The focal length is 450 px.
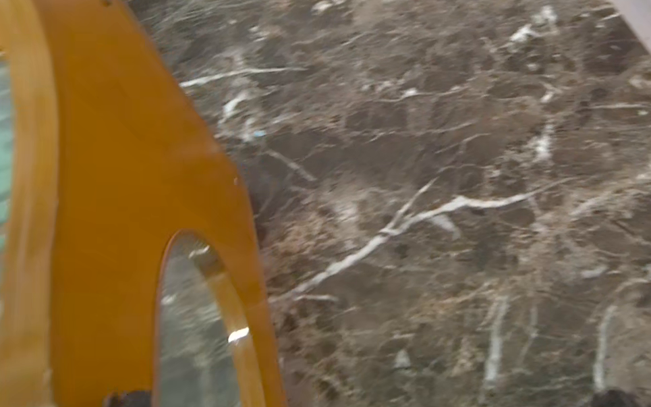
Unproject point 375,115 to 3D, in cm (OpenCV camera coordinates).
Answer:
(3.6, -5.9, 31.4)

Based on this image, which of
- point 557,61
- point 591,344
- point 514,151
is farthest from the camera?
point 557,61

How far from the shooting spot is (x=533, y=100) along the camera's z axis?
296 millimetres

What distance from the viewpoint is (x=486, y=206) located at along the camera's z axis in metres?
0.273

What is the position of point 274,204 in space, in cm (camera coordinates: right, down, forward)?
(-3.1, -0.1, 30.0)

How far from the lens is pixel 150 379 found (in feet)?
0.364

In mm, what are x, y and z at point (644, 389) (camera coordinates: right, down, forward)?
(161, 86, 221)

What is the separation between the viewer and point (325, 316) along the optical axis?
265 mm

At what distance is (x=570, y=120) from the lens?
0.285 metres

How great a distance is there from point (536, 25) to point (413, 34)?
9.3 centimetres

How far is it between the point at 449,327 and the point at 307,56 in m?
0.211

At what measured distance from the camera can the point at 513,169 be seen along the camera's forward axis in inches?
10.98

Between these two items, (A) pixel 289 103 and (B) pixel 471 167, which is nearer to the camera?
(B) pixel 471 167

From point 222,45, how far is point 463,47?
7.48 inches

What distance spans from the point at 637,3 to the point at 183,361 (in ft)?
1.289

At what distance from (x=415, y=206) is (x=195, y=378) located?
0.153m

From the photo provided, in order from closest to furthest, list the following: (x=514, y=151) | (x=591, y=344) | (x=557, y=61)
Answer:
(x=591, y=344) < (x=514, y=151) < (x=557, y=61)

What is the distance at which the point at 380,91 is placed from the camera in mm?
320

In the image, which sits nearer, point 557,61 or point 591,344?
point 591,344

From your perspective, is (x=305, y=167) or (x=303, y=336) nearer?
(x=303, y=336)

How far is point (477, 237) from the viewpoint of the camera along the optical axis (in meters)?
0.267

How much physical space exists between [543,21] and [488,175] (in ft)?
0.440

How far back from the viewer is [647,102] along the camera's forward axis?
0.919ft
